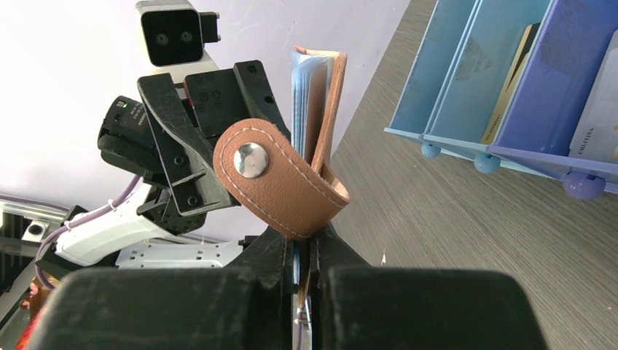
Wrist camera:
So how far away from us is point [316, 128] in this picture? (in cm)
roughly 10.1 cm

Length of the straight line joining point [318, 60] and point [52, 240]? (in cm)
roughly 50.5 cm

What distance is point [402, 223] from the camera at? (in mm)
roughly 397 mm

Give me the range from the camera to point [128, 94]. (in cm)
roughly 63.3 cm

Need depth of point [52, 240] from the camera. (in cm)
roughly 43.0 cm

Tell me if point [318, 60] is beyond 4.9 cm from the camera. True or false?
true

